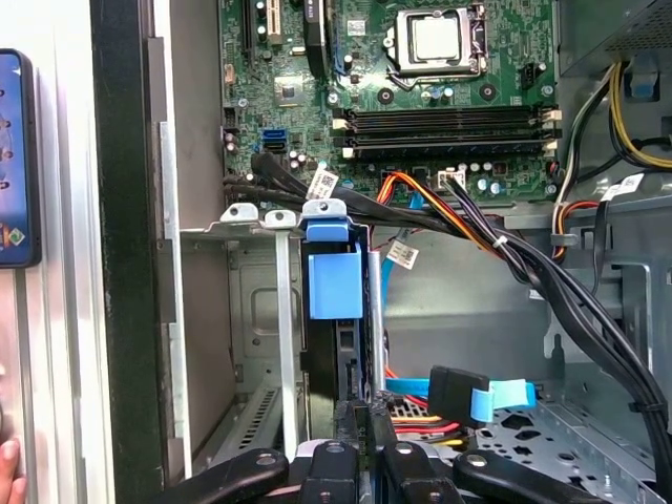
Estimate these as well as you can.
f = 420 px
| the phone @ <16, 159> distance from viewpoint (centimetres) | 31.5 |
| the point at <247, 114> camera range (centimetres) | 30.5 |
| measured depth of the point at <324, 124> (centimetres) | 30.5 |
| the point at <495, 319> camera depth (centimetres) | 32.4 |
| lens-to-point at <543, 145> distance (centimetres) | 28.5 |
